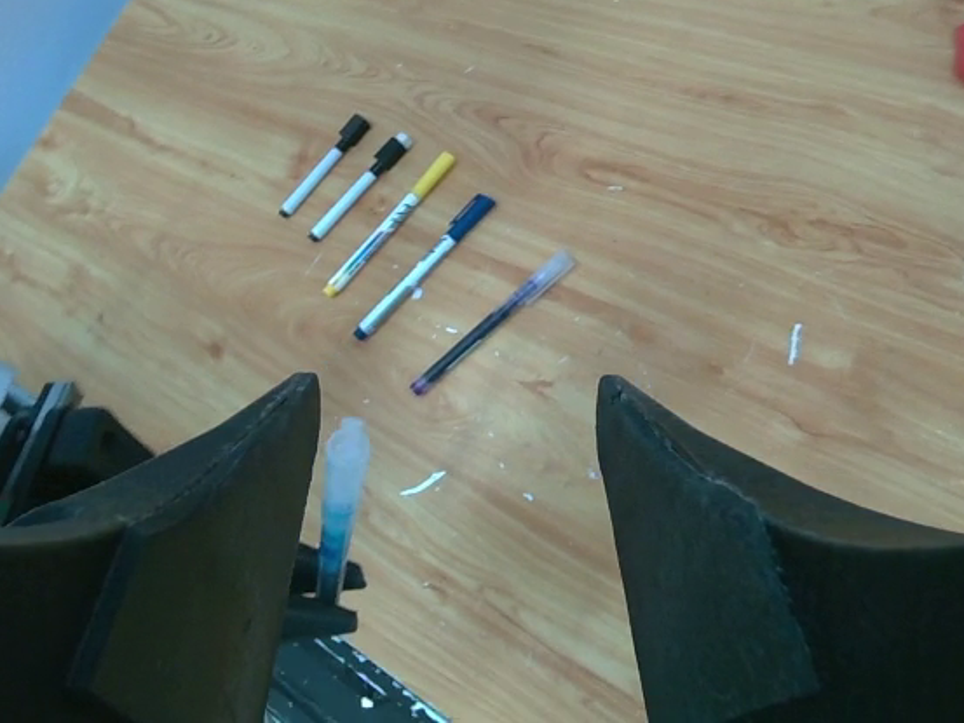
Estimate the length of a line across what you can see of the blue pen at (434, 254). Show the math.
True size ≈ 13.9 cm
Edges: (356, 337), (488, 197)
Apparent size = √((488 − 356)² + (337 − 197)²) = 192 px
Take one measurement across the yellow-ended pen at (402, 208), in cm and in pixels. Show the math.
True size ≈ 14.1 cm
Edges: (327, 295), (450, 155)
Apparent size = √((450 − 327)² + (295 − 155)²) = 186 px
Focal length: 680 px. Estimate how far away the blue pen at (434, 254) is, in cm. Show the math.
Distance from the camera = focal length × true size ÷ apparent size = 680 × 13.9 ÷ 192 = 49.2 cm
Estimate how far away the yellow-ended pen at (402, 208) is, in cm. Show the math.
Distance from the camera = focal length × true size ÷ apparent size = 680 × 14.1 ÷ 186 = 51.5 cm
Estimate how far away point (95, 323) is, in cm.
58.7
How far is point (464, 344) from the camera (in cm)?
46.4
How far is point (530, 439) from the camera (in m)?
0.437
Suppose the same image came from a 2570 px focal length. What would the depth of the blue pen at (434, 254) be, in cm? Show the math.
Distance from the camera = focal length × true size ÷ apparent size = 2570 × 13.9 ÷ 192 = 186.1 cm
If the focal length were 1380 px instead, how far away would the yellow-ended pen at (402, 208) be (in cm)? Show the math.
Distance from the camera = focal length × true size ÷ apparent size = 1380 × 14.1 ÷ 186 = 104.6 cm
